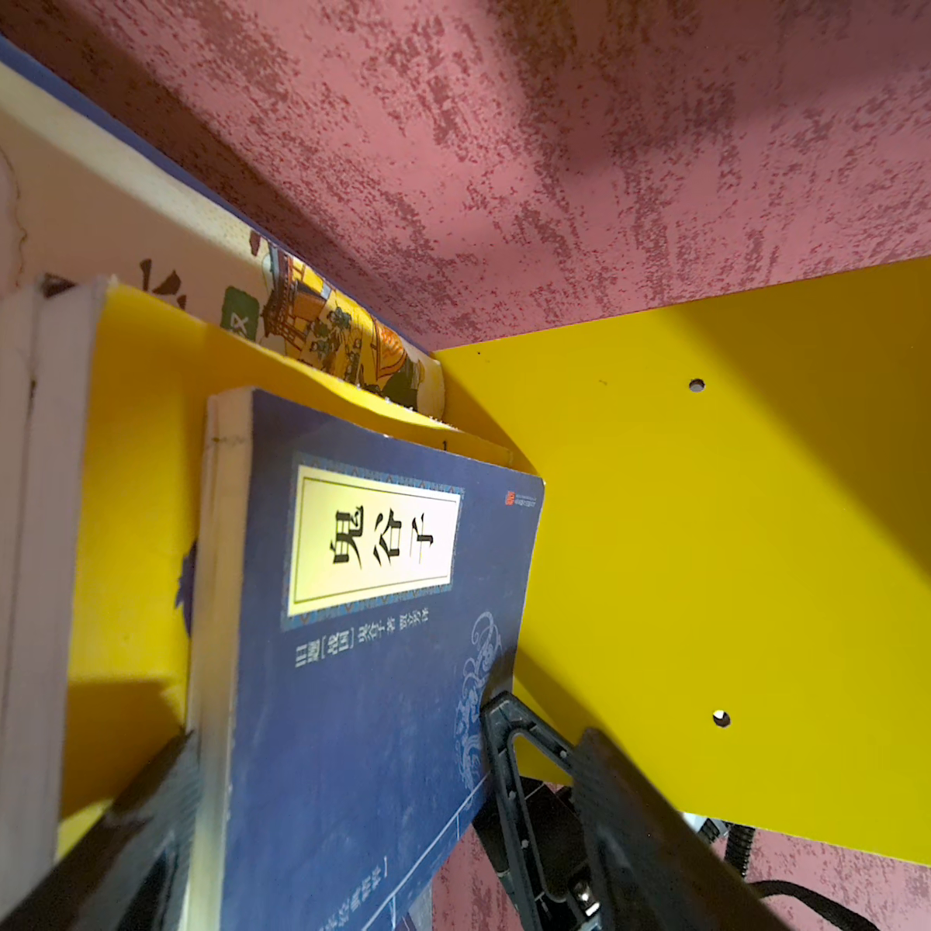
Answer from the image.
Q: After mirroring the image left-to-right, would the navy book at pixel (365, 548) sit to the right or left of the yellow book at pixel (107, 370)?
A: Left
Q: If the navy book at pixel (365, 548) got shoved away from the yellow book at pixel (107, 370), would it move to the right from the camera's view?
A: Yes
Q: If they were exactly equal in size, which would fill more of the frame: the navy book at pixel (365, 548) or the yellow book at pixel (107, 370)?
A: The yellow book
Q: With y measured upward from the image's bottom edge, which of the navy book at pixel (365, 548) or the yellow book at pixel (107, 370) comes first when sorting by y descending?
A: The yellow book
